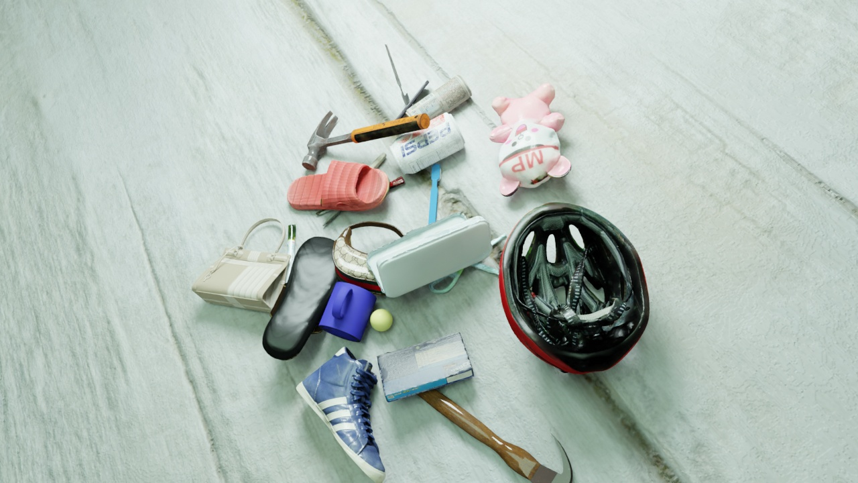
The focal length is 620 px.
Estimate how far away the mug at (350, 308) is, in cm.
109.0
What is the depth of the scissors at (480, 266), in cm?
111.8
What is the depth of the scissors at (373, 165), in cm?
125.7
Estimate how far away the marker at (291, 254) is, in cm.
123.5
